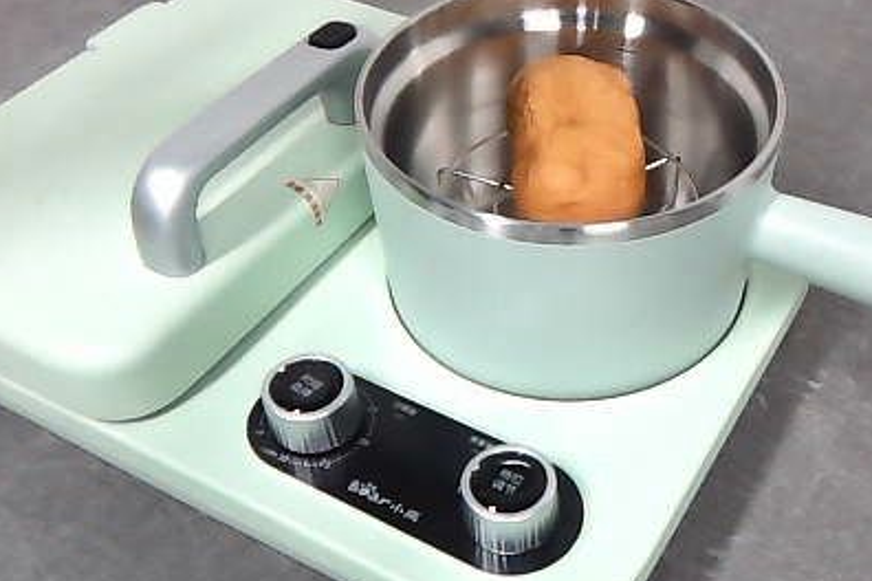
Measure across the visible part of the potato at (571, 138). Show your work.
True size ≈ 5.0 cm
Opposite edges: (511, 138), (644, 138)
Size in the image = 644 − 511 = 133 px
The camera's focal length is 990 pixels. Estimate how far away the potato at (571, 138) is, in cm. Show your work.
Distance = focal length × true size / size in the image = 990 × 5.0 / 133 = 37.2 cm
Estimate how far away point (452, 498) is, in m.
0.350
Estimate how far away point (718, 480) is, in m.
0.429
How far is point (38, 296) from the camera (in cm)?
37.1
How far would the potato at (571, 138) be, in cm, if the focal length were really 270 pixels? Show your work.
Distance = focal length × true size / size in the image = 270 × 5.0 / 133 = 10.2 cm
